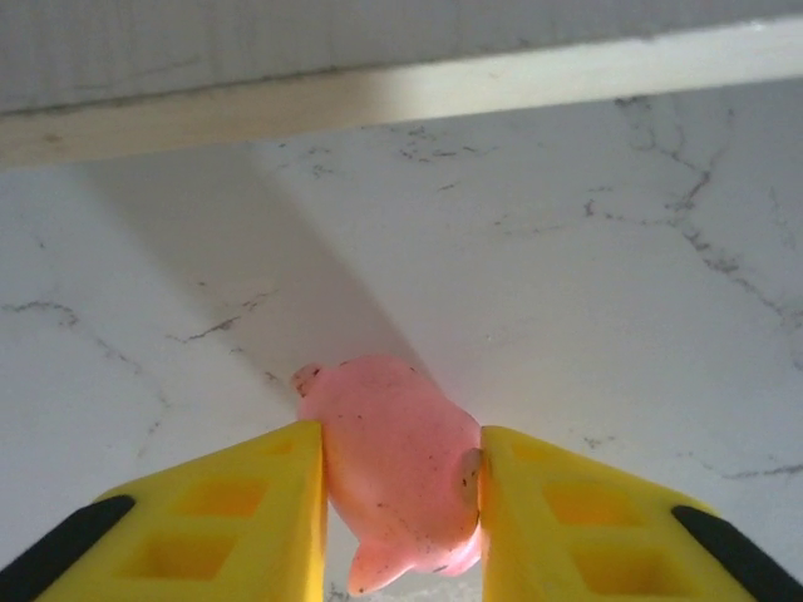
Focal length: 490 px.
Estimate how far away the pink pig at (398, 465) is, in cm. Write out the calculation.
True size ≈ 4.1 cm
Edges: (376, 356), (420, 570)
Size in pixels = √((420 - 376)² + (570 - 356)²) = 218 px
Distance from the camera = focal length × true size / size in pixels = 490 × 4.1 / 218 = 9.2 cm
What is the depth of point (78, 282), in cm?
11.4
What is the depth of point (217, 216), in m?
0.11
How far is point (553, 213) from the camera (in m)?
0.11
